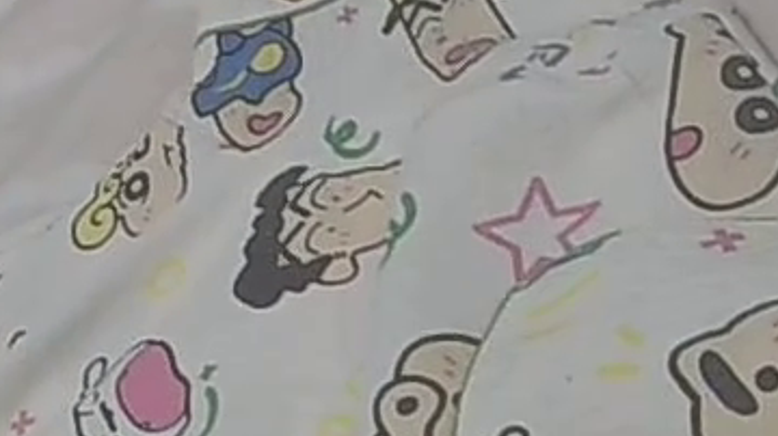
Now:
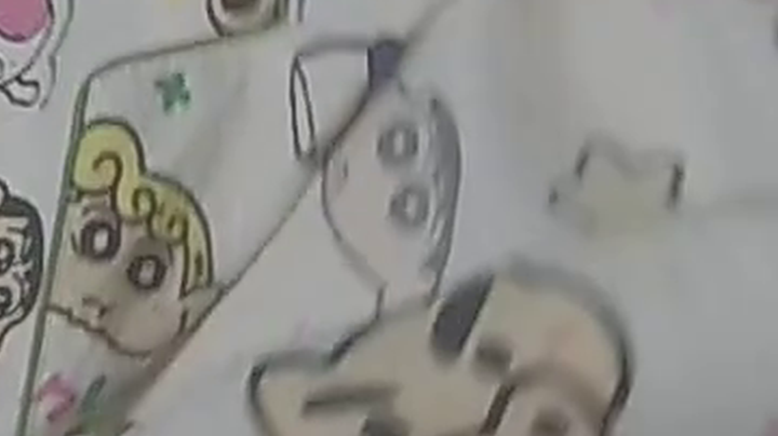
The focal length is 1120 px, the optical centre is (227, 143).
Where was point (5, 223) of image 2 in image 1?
out of view
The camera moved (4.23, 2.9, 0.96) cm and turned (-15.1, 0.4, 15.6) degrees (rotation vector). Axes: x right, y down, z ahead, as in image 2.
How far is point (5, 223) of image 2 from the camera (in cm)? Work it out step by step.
Match in image 1: out of view, so can't triangulate
Depth by eye ≈ 28.3 cm
